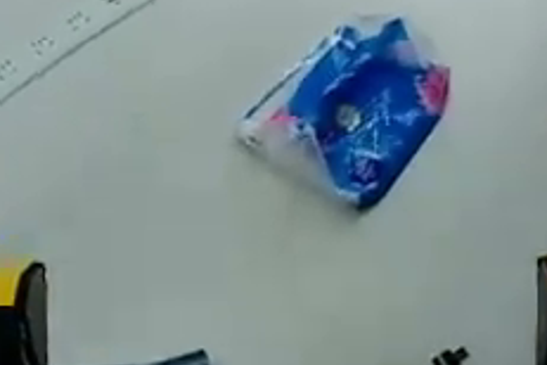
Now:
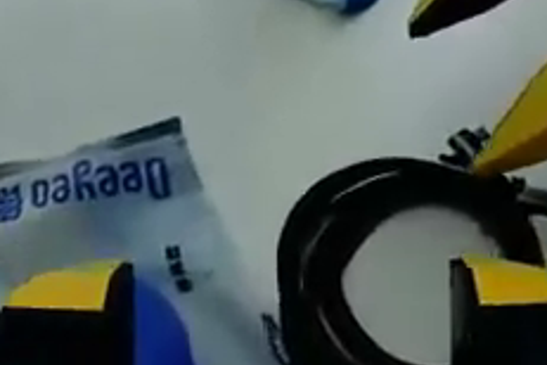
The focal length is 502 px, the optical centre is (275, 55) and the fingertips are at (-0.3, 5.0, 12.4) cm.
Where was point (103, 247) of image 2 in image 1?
out of view
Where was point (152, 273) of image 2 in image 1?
out of view
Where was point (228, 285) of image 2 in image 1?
out of view
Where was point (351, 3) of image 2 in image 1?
[364, 201]
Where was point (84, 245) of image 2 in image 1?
out of view
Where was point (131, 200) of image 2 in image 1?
out of view
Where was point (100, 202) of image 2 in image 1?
out of view
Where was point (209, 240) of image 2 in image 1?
out of view
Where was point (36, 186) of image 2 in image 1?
out of view
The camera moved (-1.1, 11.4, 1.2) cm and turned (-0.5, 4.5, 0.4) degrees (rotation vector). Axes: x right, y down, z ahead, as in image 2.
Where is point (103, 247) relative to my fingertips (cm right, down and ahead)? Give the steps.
In image 1: out of view, so can't triangulate
Depth by eye: about 16.8 cm
Right of the camera: about -6.4 cm
Down from the camera: about 7.1 cm
From the fingertips = (right, down, depth) - fingertips = (-6.4, 7.1, 16.8) - (-0.3, 5.0, 12.4) = (-6.1, 2.1, 4.4) cm
Between the fingers? no
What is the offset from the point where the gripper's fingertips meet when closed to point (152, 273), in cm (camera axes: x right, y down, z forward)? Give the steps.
In image 1: out of view, so can't triangulate
Depth by eye: about 16.4 cm
Right of the camera: about -4.4 cm
Down from the camera: about 7.8 cm
From the fingertips = (right, down, depth) - fingertips = (-4.4, 7.8, 16.4) - (-0.3, 5.0, 12.4) = (-4.1, 2.8, 4.0) cm
Between the fingers? no
